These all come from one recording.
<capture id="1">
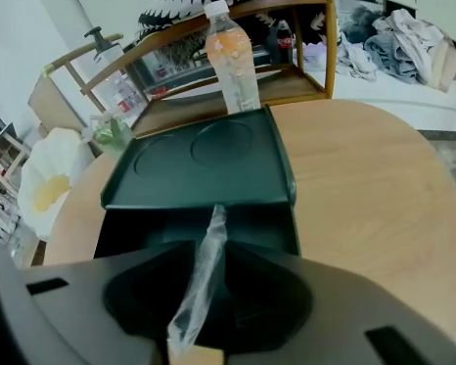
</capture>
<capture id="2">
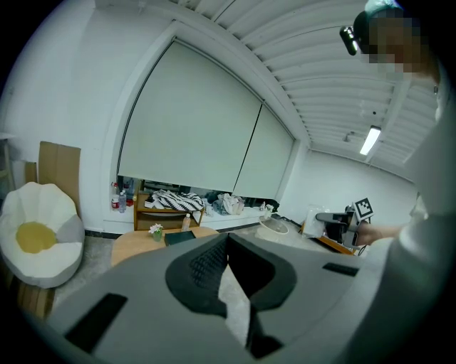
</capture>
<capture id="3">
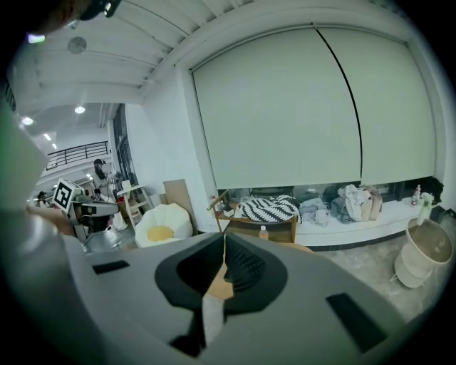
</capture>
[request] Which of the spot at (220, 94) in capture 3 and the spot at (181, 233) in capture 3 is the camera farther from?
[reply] spot at (181, 233) in capture 3
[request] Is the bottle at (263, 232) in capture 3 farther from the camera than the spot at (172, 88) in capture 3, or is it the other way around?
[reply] spot at (172, 88) in capture 3
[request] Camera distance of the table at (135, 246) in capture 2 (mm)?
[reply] 591
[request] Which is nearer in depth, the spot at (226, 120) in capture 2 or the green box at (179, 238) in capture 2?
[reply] green box at (179, 238) in capture 2
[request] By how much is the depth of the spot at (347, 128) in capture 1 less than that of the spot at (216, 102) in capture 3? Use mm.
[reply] 920
